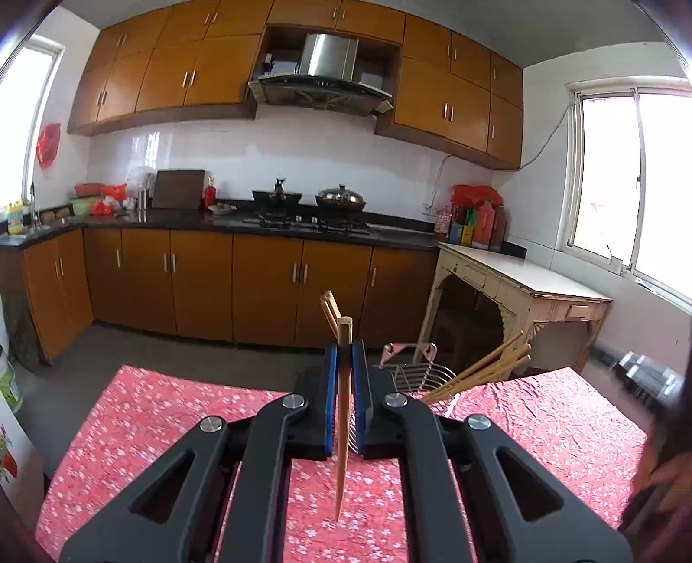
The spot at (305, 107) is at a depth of 1581 millimeters.
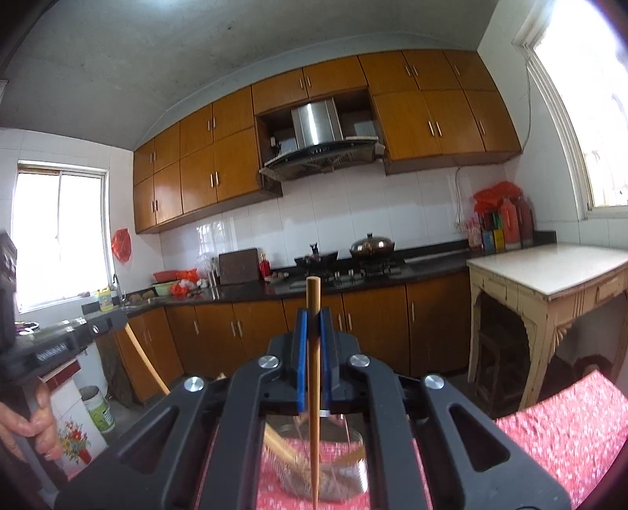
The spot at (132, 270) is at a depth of 1961 millimeters.
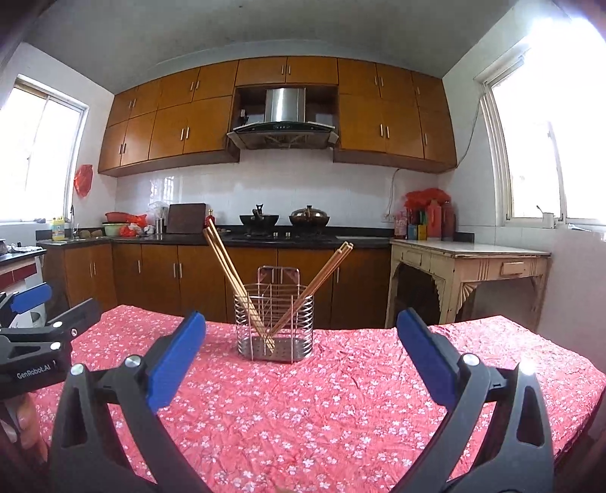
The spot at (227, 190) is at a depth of 2048 millimeters.
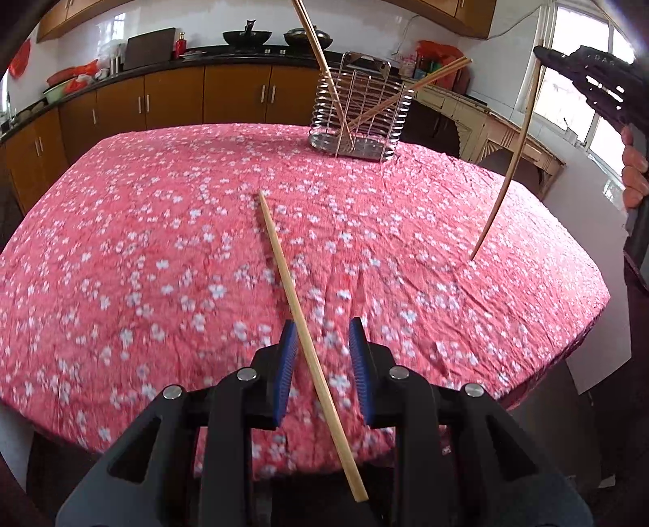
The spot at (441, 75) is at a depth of 257 millimeters.
